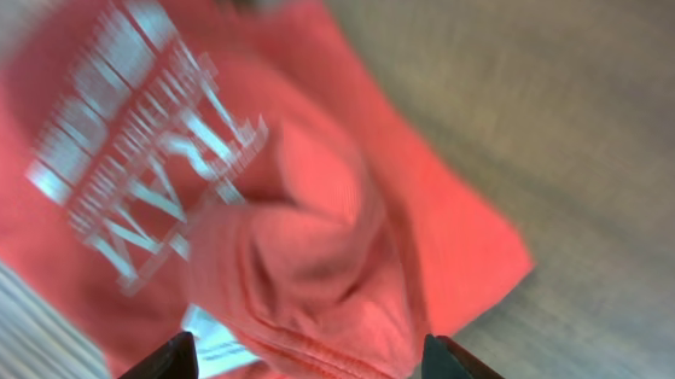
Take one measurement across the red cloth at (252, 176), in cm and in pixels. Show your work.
Actual size ≈ 17.7 cm
Endpoints: (76, 325), (369, 78)
Size in the image = √((369 − 76)² + (325 − 78)²) = 383 px
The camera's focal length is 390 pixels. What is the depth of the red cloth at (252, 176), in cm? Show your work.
Depth = focal length × actual size ÷ size in the image = 390 × 17.7 ÷ 383 = 18.0 cm
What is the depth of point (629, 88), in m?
0.181
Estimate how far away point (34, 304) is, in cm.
20.9
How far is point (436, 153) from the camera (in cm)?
18.9
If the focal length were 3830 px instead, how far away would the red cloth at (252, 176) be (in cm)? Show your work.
Depth = focal length × actual size ÷ size in the image = 3830 × 17.7 ÷ 383 = 177.0 cm
